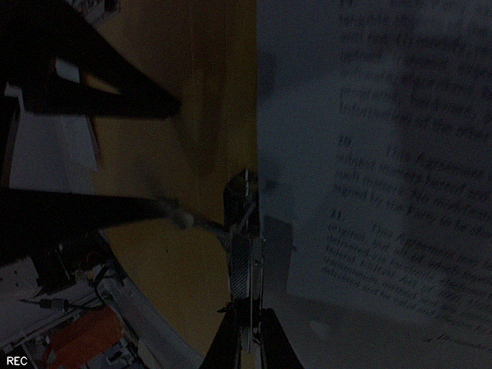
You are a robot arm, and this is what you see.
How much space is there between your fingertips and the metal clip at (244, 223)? ~4.0 centimeters
